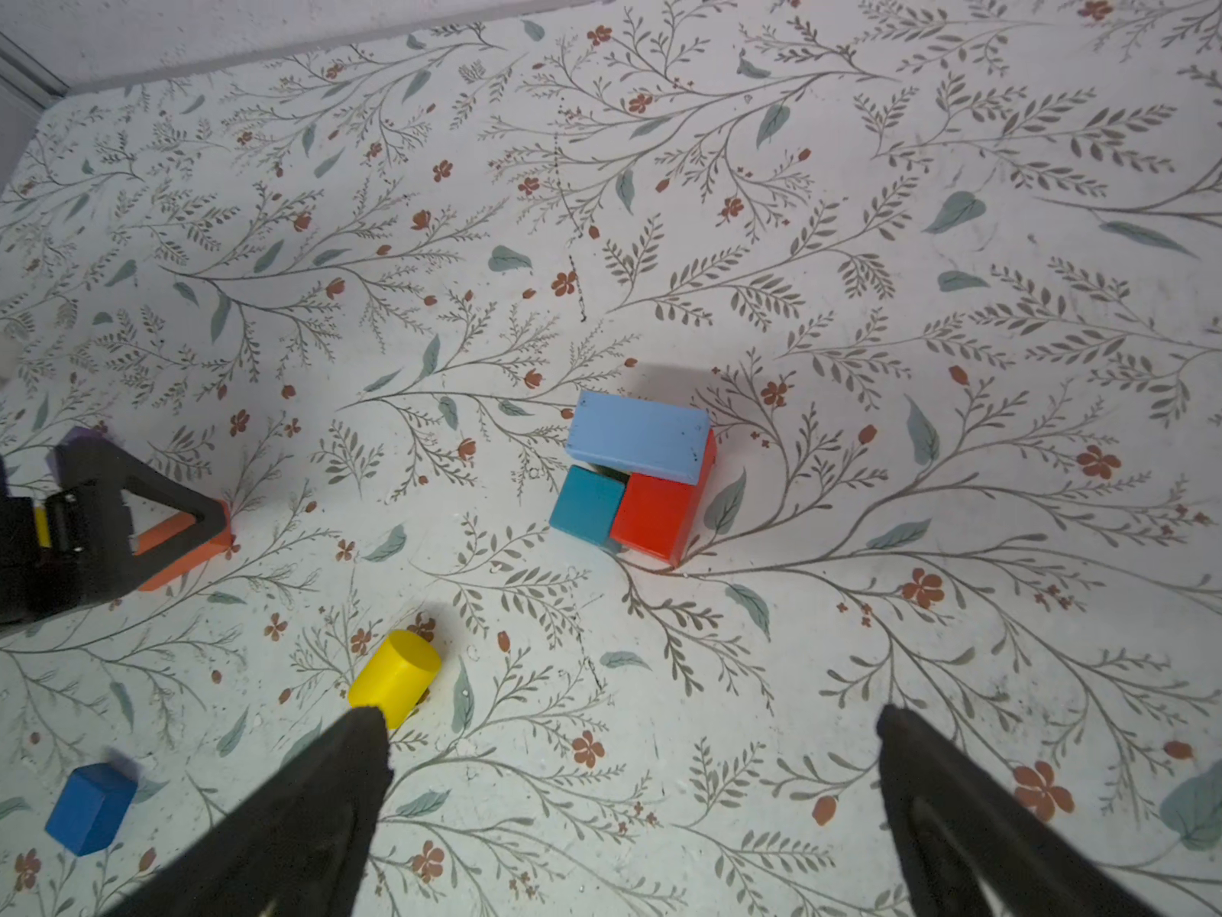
**Question:** If the blue cube at (97, 794) stays put, which way does the yellow cylinder go to reach it, right or left?
**Answer:** Left

**Question:** Is the blue cube at (97, 794) wider than what fits between fingers that open to 3.3 inches?
**Answer:** Nope

